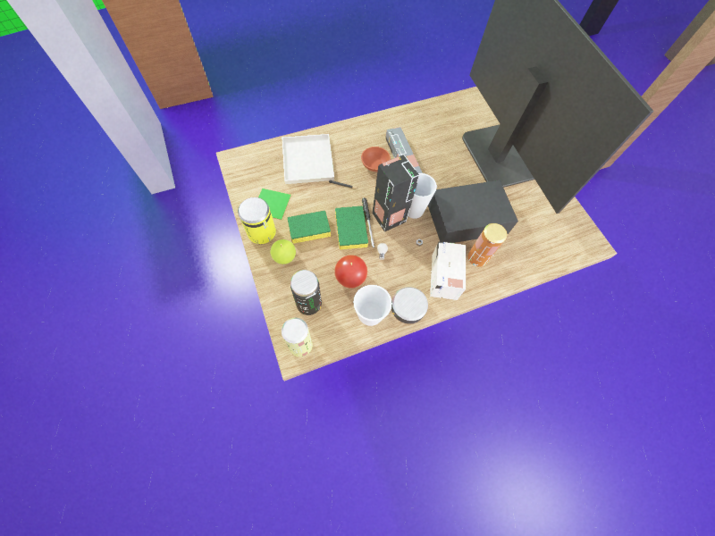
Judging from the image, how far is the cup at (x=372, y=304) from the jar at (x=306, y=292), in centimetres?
20.1 cm.
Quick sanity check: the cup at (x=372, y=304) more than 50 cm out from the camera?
Yep.
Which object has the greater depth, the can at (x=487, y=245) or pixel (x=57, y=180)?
Pixel (x=57, y=180).
